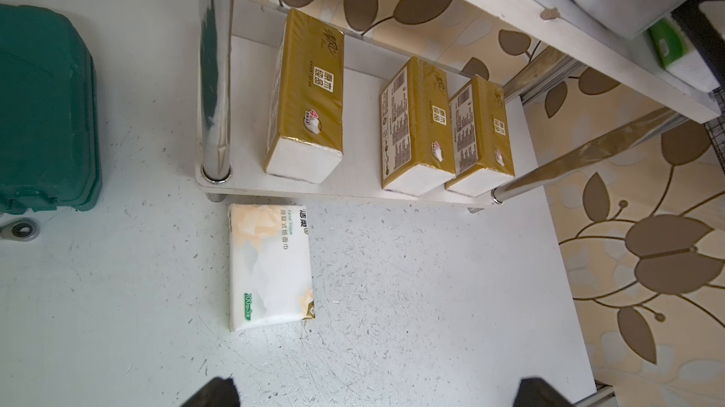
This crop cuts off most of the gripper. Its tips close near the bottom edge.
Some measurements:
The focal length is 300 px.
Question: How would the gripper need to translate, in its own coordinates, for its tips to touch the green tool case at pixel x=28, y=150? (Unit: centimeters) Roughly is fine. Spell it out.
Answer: Left by thirty-one centimetres / up by three centimetres / forward by twenty centimetres

